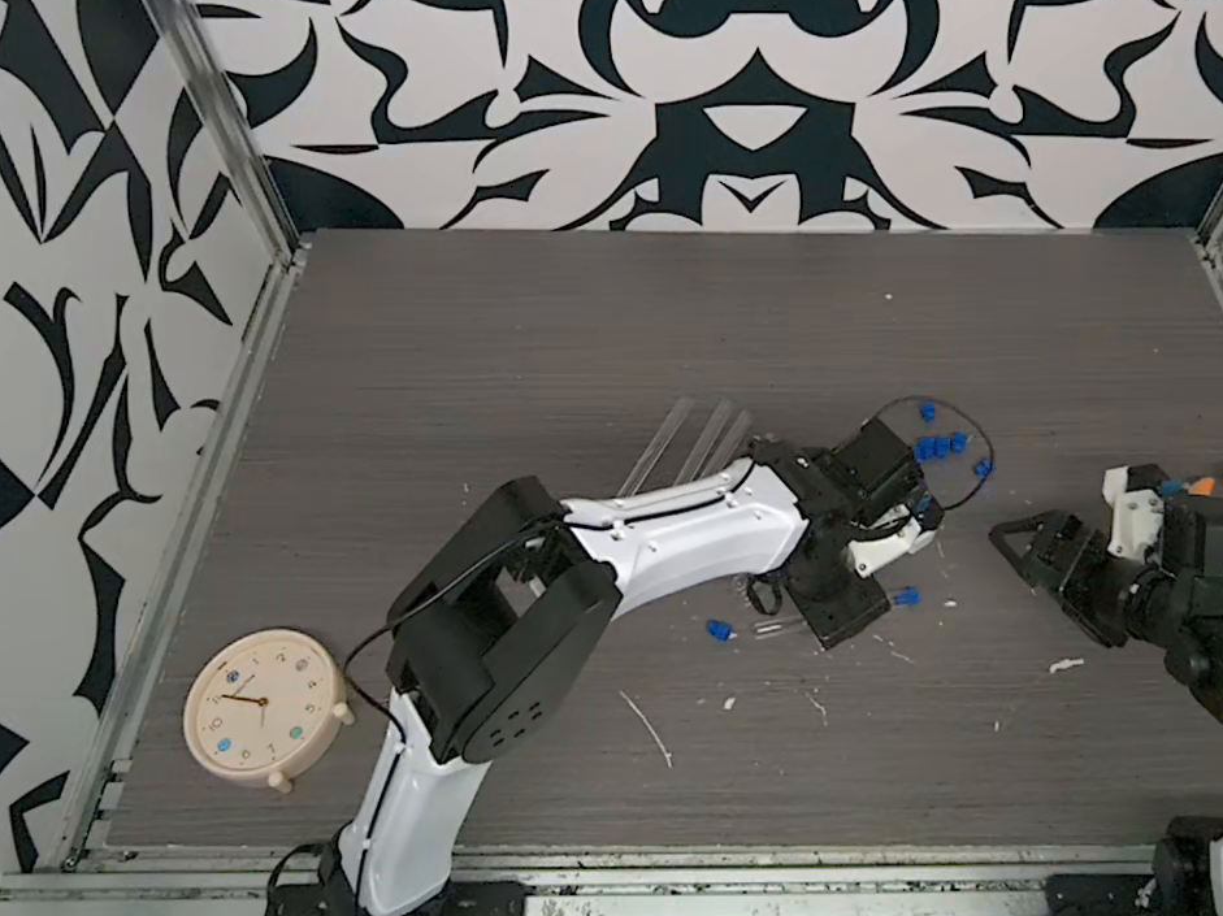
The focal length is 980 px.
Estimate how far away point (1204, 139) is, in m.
1.194
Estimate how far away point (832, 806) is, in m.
0.812
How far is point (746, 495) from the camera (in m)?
0.630
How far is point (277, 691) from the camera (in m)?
0.848
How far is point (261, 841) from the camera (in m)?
0.799
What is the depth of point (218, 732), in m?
0.829
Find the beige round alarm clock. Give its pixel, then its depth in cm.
(267, 706), 83.9 cm
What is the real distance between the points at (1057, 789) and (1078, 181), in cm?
72.7
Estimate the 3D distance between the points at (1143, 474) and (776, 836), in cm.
43.5
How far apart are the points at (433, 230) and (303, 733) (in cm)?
65.2
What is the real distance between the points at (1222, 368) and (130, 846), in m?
1.202
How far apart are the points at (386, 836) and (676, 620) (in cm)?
37.0
